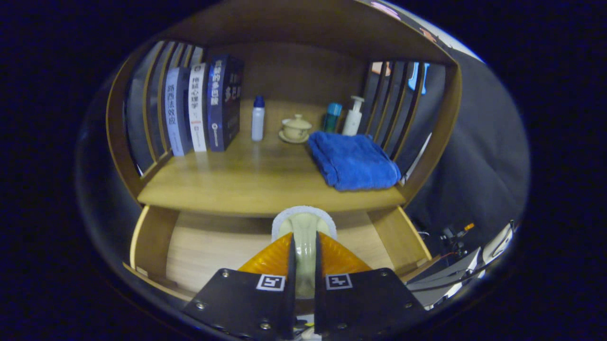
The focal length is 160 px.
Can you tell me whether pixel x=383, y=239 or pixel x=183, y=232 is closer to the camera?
pixel x=183, y=232
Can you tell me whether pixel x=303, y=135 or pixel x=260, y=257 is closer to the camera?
pixel x=260, y=257
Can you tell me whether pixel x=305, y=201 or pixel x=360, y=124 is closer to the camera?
pixel x=305, y=201
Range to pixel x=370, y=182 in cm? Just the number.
27.7
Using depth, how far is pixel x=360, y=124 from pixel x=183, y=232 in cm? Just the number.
61.2
